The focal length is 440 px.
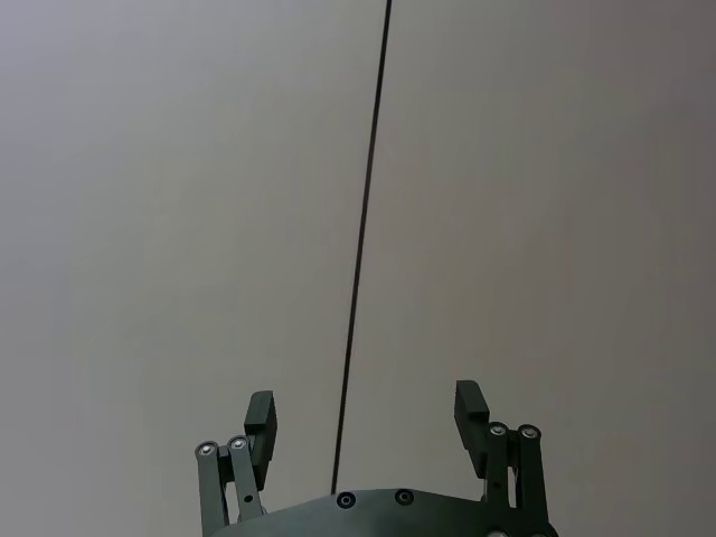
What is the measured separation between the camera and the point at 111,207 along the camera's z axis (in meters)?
0.346

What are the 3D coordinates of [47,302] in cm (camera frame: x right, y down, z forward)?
(-24.8, 2.7, 35.4)

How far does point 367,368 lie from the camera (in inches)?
13.83

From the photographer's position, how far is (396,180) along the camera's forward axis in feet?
1.099

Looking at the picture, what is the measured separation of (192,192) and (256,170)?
0.175 ft

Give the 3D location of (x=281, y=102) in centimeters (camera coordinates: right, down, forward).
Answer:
(-5.5, -12.7, 33.5)

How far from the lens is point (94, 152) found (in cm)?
34.3

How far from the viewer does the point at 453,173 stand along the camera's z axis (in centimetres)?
33.2

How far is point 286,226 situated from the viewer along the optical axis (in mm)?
343

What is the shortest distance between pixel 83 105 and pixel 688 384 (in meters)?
0.522

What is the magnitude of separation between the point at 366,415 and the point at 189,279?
179 millimetres

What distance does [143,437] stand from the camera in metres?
0.362

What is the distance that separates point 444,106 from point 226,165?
0.172 m

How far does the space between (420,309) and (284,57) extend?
0.219 metres

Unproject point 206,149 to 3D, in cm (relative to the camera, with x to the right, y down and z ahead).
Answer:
(-11.4, -9.2, 34.0)

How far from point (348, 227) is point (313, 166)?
0.177 ft

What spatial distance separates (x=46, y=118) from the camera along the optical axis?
0.342 meters

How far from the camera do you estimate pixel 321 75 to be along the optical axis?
1.091 feet
